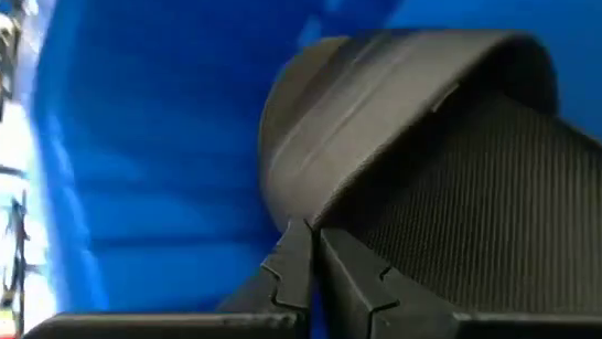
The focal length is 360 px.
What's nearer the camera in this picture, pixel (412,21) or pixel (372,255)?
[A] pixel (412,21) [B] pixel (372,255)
[B]
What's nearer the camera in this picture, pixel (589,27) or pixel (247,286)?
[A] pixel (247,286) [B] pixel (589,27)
[A]
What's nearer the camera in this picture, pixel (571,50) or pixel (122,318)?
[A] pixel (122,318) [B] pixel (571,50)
[A]
